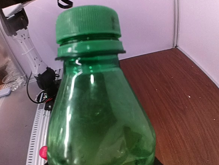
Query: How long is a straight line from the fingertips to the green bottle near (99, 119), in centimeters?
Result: Looks like 5.4cm.
